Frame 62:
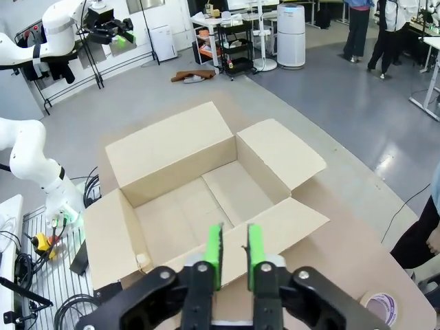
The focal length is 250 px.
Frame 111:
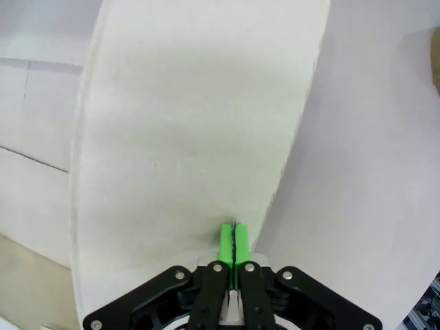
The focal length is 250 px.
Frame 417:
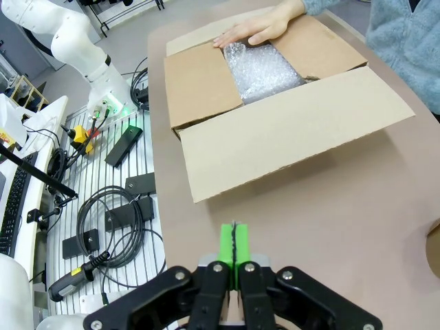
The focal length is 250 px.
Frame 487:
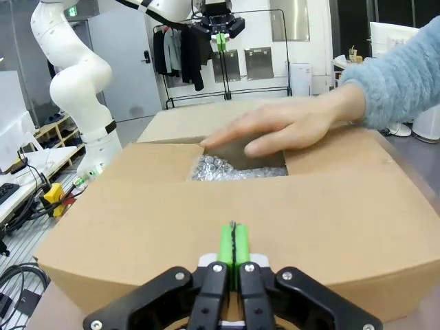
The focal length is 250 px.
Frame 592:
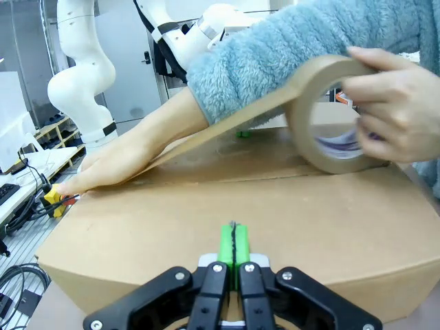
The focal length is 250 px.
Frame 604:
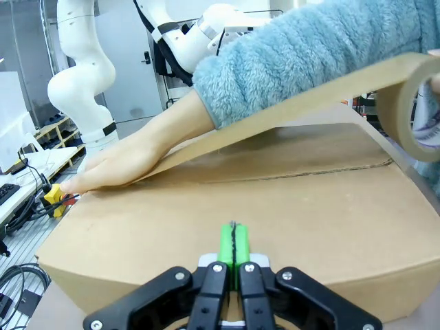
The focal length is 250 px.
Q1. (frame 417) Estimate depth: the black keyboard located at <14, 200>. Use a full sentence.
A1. Relative to the camera, the black keyboard located at <14, 200> sits at a depth of 70 centimeters.

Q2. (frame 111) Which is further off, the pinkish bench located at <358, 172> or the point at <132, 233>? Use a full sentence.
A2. Of the two, the pinkish bench located at <358, 172> and the point at <132, 233>, the farther is the pinkish bench located at <358, 172>.

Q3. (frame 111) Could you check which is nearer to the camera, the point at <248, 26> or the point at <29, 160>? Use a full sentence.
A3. The point at <248, 26> and the point at <29, 160> differ in depth, and the closer of them is the point at <248, 26>.

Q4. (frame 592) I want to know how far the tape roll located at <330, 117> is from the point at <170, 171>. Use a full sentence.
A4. The segment joining the tape roll located at <330, 117> and the point at <170, 171> has a length of 53 centimeters.

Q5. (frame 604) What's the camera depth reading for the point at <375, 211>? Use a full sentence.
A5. The depth at the point at <375, 211> is 17 centimeters.

